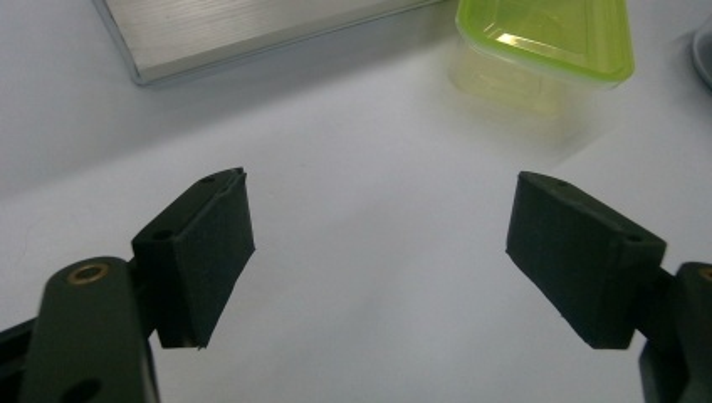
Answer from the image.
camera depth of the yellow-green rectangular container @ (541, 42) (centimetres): 22.5
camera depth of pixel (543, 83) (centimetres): 27.6
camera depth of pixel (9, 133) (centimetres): 19.8
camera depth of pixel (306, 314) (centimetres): 17.3
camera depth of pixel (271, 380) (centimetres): 15.7
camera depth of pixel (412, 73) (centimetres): 26.5
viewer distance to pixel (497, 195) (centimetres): 22.2
